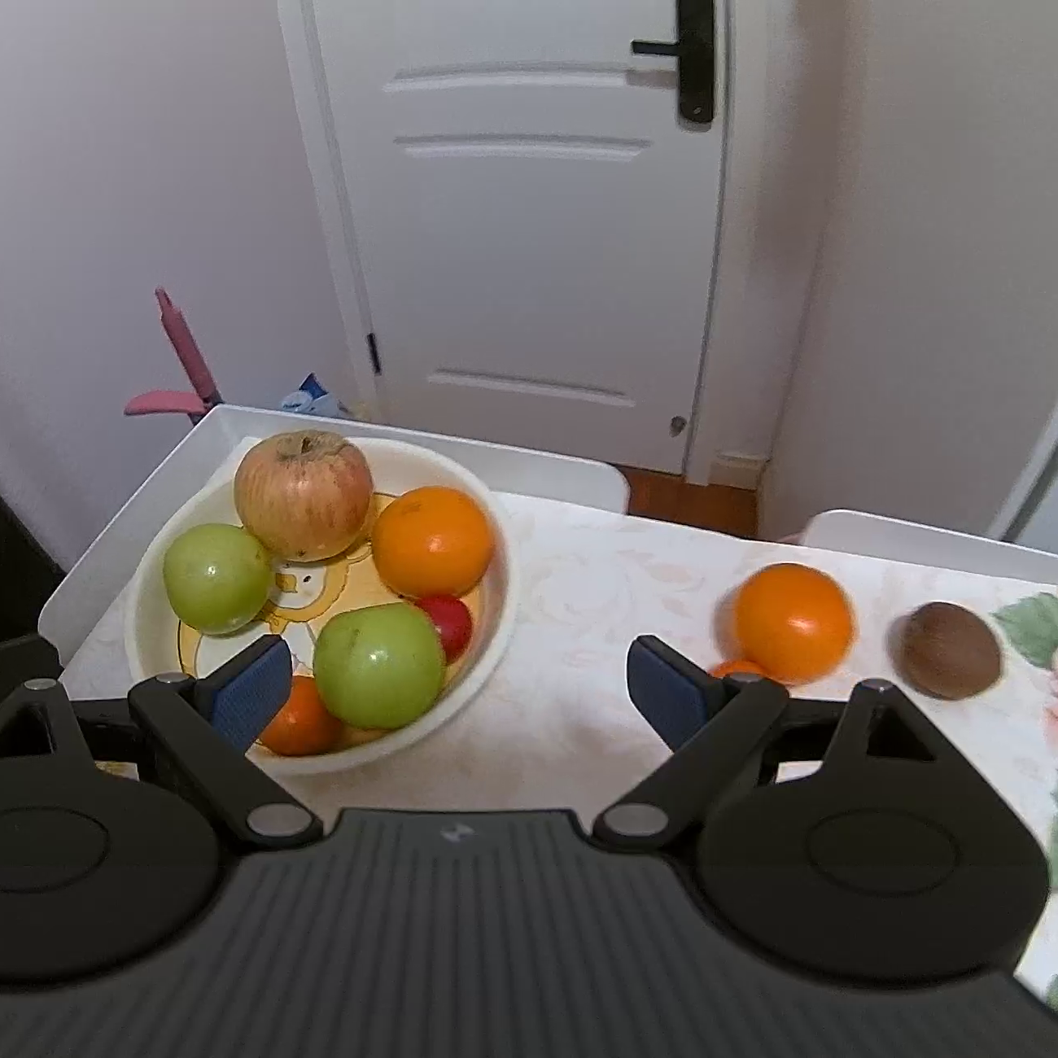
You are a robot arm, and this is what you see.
From the white bowl at (399,468), in which camera directions and by how much does the kiwi at (950,655) lie? Left/right, up/down, forward/back please.
Options: left 26.8 cm; up 9.2 cm; back 13.4 cm | left 26.8 cm; down 9.2 cm; back 13.4 cm | right 26.8 cm; up 9.2 cm; back 13.4 cm | right 26.8 cm; down 9.2 cm; back 13.4 cm
right 26.8 cm; down 9.2 cm; back 13.4 cm
To put the kiwi where the green apple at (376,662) is, should it go right or left in the photo?
Options: left | right
left
Is the green apple slimmer than 4 cm?
Options: No | Yes
No
On the screen, which way vertically is the white bowl at (399,468) from the green apple? Up or down?
Options: down | up
up
Thinking about the white bowl at (399,468), would the green apple need to go farther away from the camera or closer to the camera to end up in the same spot?
Options: farther | closer
farther
